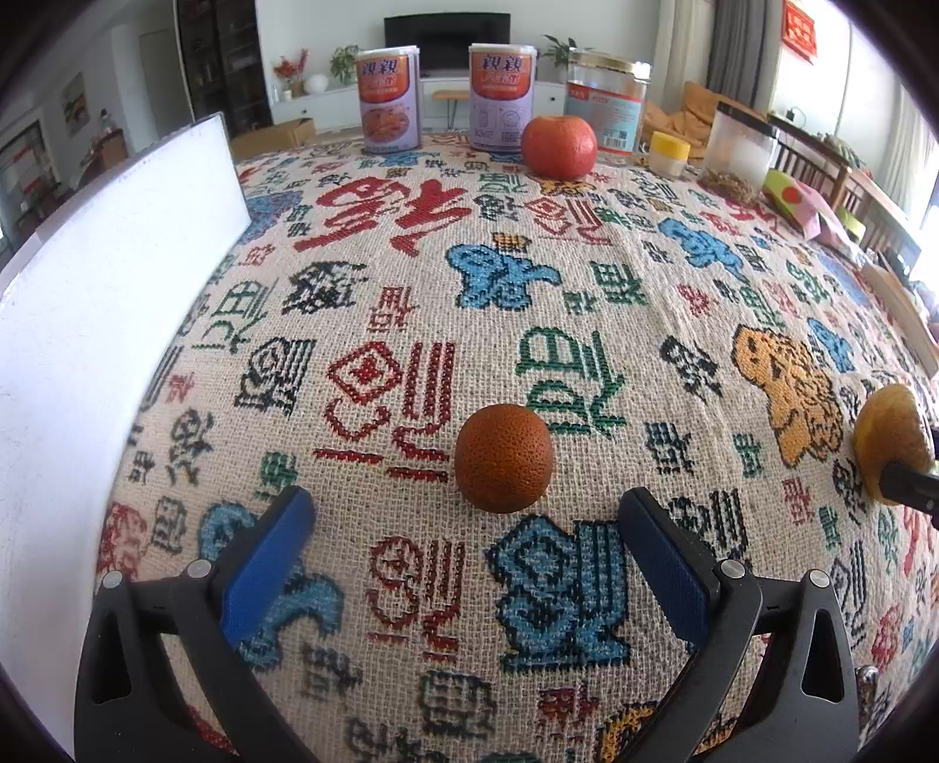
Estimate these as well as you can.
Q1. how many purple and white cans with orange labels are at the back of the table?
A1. two cans

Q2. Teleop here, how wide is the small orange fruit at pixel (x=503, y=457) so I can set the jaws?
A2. approximately 2.9 cm

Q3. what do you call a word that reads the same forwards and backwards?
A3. it's called a palindrome.

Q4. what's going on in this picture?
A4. a gripper with blue pads is reaching over a patterned tablecloth towards a small round brown thing, with an apple, cans and jars further back in a living room.

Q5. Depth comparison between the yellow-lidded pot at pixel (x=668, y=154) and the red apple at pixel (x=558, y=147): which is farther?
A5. the yellow-lidded pot

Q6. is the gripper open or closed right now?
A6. it's open

